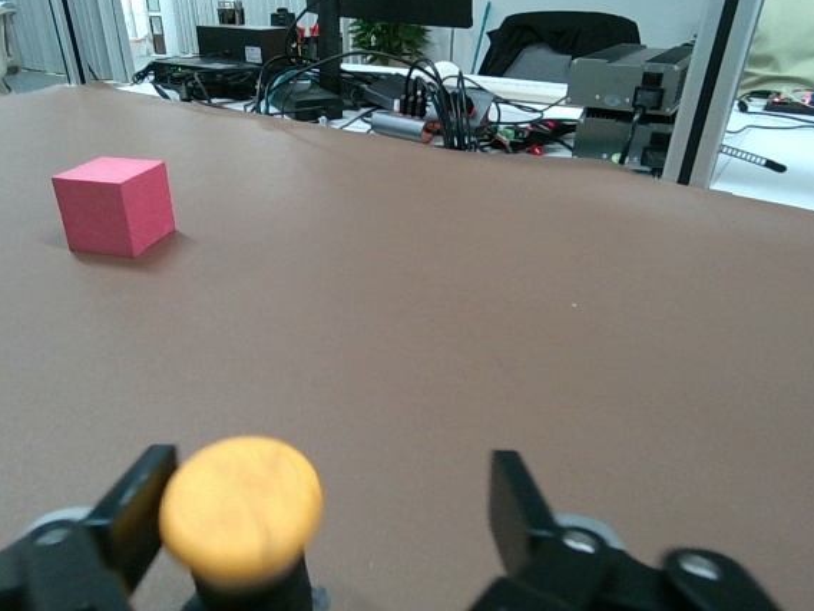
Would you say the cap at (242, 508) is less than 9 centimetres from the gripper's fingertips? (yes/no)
Yes.
